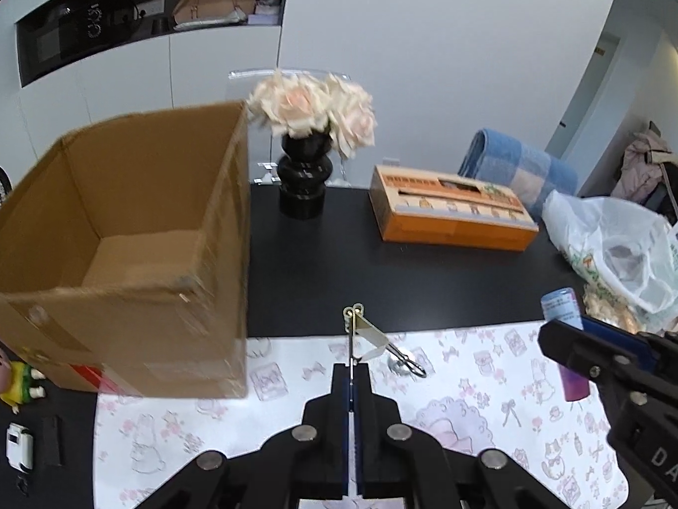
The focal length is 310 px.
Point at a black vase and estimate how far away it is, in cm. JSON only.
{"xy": [305, 167], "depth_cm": 44.2}
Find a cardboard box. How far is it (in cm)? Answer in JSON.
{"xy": [415, 205], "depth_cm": 48.5}
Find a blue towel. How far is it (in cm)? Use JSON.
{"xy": [497, 158], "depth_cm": 73.9}
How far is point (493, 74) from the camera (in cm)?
99.2
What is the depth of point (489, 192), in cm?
57.3
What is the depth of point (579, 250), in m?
0.565
